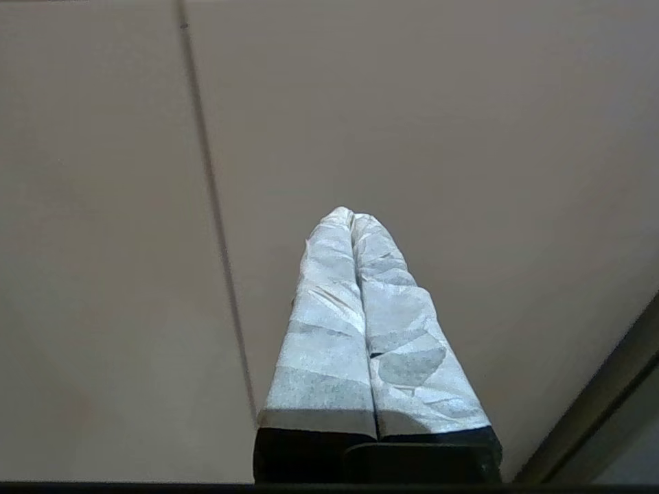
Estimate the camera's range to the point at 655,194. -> 0.557 metres
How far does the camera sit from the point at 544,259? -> 0.579 metres
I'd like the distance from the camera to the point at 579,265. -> 0.605 metres
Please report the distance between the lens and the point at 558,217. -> 0.539 metres
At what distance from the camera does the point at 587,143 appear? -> 0.482 metres
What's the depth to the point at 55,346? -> 0.485 metres
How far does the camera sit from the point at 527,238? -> 0.548 metres
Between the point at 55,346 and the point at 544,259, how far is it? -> 0.589 metres
